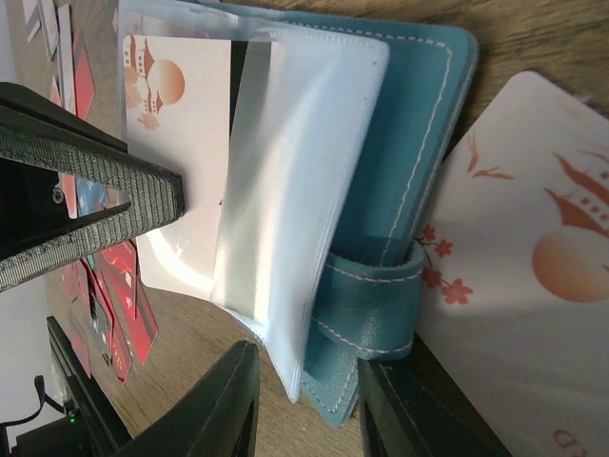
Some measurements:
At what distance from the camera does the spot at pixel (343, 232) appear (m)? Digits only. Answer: 0.085
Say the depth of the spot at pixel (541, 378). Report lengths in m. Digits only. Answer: 0.067
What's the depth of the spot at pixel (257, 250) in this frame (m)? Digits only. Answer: 0.105
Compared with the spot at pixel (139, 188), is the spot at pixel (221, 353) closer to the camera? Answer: no
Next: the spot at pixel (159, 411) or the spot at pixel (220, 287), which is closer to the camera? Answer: spot at pixel (220, 287)
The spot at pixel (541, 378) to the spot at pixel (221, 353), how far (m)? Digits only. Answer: 0.127
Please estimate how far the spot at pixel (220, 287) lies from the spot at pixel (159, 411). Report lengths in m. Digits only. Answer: 0.164
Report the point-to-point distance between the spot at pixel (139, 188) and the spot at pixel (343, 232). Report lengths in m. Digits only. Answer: 0.069
